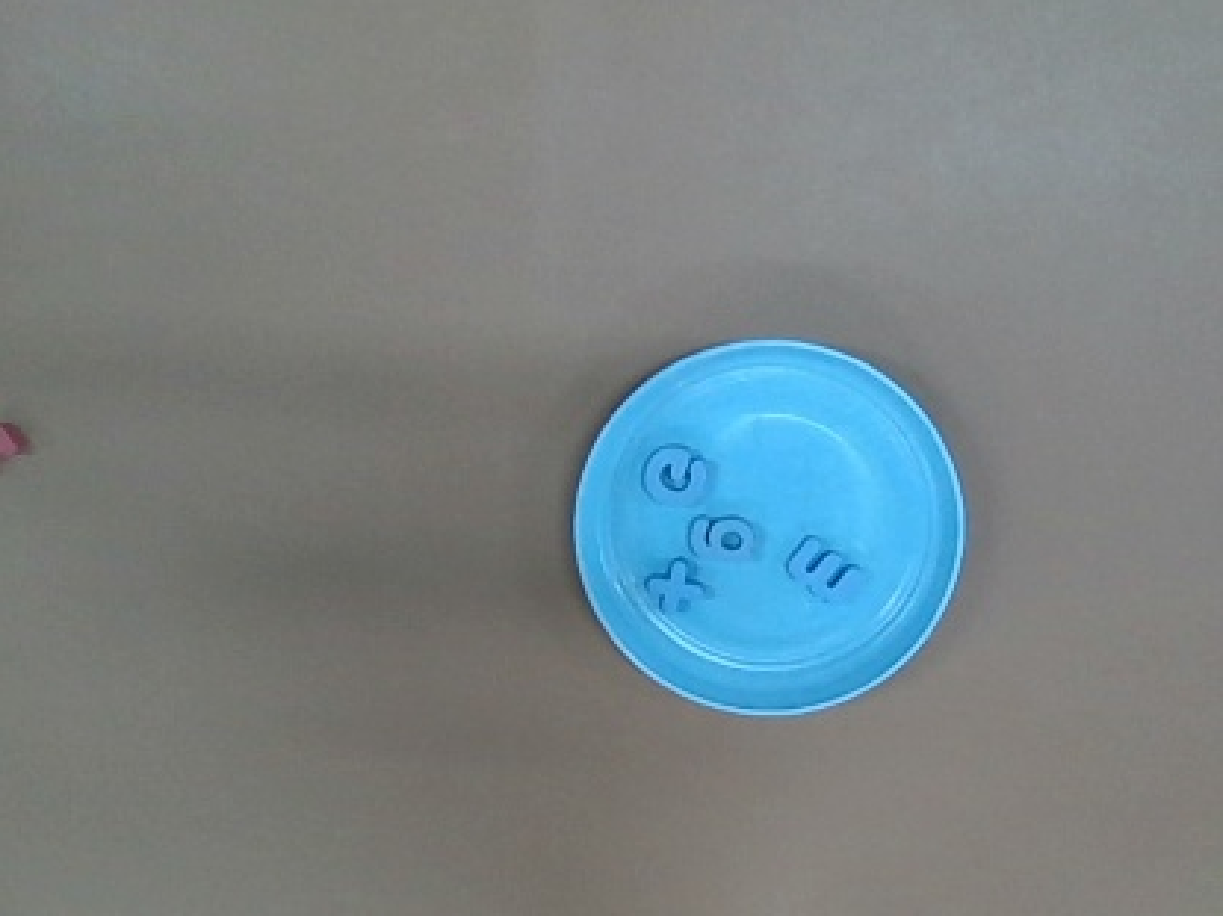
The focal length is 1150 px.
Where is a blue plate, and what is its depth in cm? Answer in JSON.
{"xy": [769, 500], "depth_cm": 59.9}
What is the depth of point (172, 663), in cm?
63.1
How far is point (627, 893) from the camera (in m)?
0.666
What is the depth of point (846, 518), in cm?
60.1
